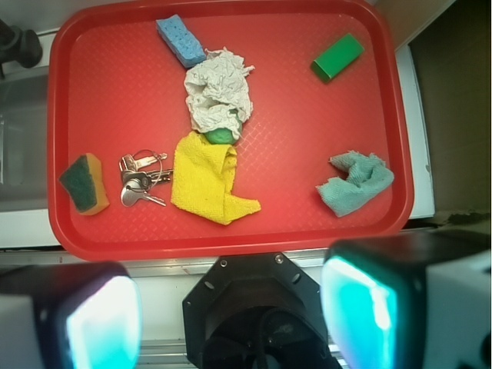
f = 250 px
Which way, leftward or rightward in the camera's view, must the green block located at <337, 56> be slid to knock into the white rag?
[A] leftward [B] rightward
[A]
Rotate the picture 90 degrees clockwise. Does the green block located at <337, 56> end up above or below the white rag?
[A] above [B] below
[B]
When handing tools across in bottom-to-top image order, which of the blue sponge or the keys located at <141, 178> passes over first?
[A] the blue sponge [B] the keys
[B]
